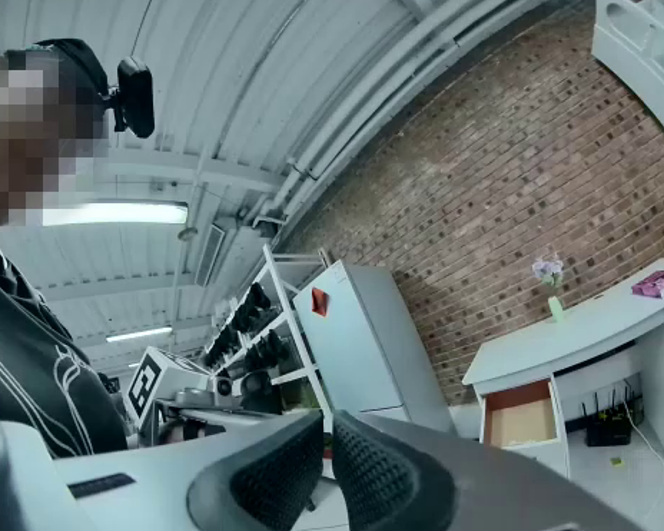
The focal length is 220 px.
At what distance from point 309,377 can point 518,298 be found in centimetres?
148.8

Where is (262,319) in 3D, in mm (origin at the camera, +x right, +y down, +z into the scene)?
(-643, 493, 1886)

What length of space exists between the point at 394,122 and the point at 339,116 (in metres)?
0.516

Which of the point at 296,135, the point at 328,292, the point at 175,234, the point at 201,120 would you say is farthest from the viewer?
the point at 175,234

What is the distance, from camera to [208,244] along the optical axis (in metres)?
2.337

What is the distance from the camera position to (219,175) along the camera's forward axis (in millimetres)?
1771

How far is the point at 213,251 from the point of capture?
7.844 ft

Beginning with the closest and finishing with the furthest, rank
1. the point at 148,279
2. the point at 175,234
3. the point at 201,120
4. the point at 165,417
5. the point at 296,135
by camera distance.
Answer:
the point at 165,417, the point at 201,120, the point at 296,135, the point at 175,234, the point at 148,279

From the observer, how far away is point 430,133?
5.013 feet

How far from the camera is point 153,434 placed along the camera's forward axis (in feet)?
0.348

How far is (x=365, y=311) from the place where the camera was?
3.907 ft

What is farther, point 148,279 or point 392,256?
point 148,279

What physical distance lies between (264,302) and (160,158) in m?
1.523

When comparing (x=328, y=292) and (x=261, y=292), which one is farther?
(x=261, y=292)

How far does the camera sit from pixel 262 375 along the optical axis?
1.539 metres

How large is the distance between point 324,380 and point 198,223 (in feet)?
7.367

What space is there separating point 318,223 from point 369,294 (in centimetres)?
124.1

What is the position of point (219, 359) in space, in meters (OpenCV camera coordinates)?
(-1.696, 1.380, 2.797)

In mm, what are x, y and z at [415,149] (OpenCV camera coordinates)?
(663, -939, 1612)

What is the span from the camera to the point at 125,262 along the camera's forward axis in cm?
211.4

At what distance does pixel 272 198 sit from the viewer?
2152 millimetres

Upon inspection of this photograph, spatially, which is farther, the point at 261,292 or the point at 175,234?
the point at 175,234

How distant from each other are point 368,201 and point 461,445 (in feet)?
6.493
